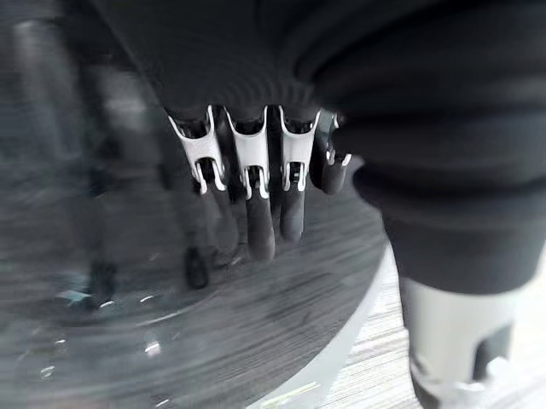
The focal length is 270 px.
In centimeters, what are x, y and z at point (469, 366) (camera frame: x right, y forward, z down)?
(6.1, 8.5, 4.7)

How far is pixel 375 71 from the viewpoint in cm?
5.3

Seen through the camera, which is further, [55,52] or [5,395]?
[5,395]

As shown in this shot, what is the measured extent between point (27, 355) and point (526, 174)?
24.1 centimetres

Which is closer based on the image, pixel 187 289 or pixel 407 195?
pixel 407 195

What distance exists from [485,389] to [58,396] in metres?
0.237

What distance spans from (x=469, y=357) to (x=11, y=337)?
0.226m

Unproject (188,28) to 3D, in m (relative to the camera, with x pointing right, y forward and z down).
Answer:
(-0.021, 0.061, -0.044)

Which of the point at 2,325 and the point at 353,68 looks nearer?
the point at 353,68

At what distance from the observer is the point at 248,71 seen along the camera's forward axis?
0.230 feet

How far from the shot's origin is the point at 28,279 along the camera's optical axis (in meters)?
0.147

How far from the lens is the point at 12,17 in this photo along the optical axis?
114 millimetres

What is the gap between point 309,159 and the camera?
13.3 cm

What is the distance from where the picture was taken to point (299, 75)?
0.067m

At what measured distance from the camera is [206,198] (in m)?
0.146

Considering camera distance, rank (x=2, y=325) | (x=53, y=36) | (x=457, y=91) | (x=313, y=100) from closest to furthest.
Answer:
(x=457, y=91) < (x=313, y=100) < (x=53, y=36) < (x=2, y=325)

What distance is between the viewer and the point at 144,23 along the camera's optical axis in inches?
2.47

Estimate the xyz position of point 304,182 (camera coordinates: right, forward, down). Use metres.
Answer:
(0.013, 0.139, -0.019)

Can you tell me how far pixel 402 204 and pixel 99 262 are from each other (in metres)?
0.174

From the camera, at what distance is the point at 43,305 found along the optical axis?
6.02 inches

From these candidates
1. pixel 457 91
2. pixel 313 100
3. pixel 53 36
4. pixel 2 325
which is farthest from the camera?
pixel 2 325

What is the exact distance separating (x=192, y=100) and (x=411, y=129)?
6.5cm

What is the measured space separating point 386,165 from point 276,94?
3.7 cm
